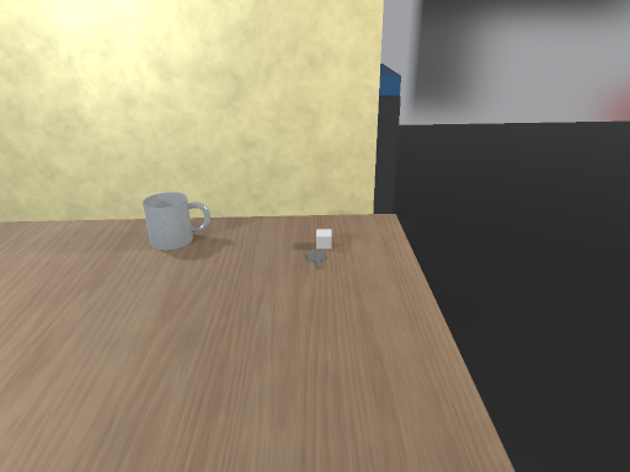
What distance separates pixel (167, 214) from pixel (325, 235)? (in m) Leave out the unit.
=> 0.252
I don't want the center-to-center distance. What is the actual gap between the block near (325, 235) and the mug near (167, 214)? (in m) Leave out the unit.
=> 0.181
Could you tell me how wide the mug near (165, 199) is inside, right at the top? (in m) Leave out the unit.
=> 0.068
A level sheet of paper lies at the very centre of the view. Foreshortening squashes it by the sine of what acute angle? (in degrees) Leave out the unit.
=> 26
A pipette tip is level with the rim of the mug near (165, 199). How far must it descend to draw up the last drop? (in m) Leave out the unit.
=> 0.068
